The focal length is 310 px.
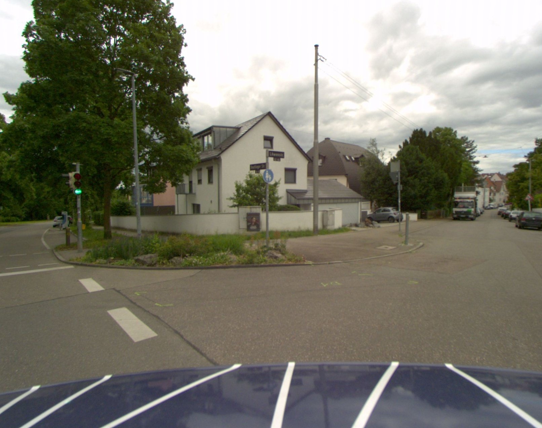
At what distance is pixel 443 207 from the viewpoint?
45469 mm

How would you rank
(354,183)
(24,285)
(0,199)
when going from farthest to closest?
1. (0,199)
2. (354,183)
3. (24,285)

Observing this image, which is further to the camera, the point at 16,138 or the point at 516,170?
the point at 516,170

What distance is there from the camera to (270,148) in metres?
27.7

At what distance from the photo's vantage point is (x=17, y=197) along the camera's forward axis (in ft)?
201

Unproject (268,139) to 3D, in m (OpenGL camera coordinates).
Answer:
(-0.09, 5.90, -24.13)

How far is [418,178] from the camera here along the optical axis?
3276 cm

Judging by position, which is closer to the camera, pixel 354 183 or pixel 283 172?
pixel 283 172

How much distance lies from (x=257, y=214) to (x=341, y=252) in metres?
5.88

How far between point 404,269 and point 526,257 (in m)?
4.93

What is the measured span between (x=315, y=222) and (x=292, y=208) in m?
6.83

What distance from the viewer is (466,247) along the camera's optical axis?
11.1 meters

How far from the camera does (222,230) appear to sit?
16.0 meters

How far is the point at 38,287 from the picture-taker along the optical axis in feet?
23.9

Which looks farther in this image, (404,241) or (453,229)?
(453,229)

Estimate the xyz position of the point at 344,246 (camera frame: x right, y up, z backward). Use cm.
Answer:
(282, -123, -1139)

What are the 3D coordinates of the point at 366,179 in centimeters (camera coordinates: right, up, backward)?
(1144, 410, -3531)

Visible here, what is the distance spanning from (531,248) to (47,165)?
33.6 meters

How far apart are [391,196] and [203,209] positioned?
69.9 ft

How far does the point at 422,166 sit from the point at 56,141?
31874 millimetres

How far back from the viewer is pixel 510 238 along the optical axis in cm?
1478

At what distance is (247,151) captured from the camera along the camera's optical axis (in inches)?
917

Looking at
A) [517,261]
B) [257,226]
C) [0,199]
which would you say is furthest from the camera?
[0,199]
